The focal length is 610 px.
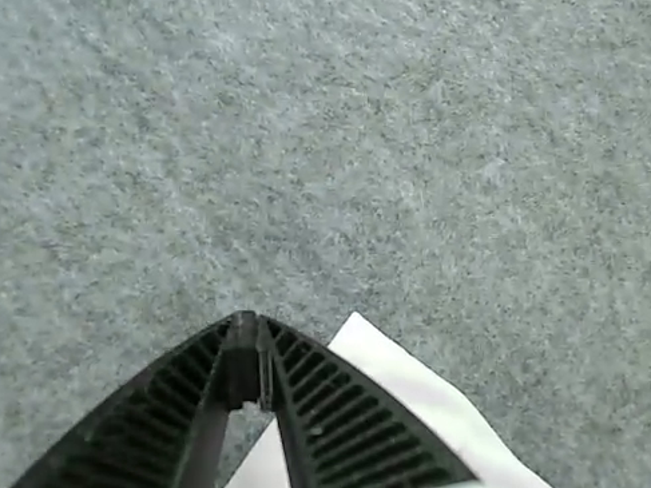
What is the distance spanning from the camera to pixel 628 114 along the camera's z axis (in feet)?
0.691

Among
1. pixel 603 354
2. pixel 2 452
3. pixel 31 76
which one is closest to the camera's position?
pixel 2 452

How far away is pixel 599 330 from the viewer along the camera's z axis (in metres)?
0.188

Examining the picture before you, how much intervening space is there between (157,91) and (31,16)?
0.128 feet

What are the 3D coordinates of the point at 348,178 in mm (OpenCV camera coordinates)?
(7, -19, 176)

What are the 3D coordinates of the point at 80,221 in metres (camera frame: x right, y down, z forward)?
(-0.062, -0.006, 0.152)

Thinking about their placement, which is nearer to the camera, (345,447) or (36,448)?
(345,447)

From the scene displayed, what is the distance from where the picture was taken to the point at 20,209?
5.85 inches

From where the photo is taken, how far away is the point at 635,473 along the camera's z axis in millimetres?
180

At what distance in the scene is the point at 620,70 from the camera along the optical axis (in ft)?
0.703

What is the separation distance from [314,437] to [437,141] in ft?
0.389

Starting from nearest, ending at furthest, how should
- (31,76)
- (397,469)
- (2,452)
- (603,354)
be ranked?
(397,469), (2,452), (31,76), (603,354)

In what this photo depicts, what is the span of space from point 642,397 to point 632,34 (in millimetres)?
124

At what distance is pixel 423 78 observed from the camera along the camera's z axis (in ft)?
0.628

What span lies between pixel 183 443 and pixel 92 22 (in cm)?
12.5

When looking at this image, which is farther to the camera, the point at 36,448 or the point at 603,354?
the point at 603,354

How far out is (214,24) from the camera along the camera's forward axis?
175 mm

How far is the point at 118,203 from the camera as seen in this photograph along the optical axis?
0.511 feet

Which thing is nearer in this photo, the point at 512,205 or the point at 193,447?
the point at 193,447

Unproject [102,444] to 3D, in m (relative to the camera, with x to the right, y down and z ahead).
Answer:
(-0.033, 0.029, 0.088)

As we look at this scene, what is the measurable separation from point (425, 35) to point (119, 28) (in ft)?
0.309

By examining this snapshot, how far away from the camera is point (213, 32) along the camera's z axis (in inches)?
6.88

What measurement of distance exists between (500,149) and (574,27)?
57 mm
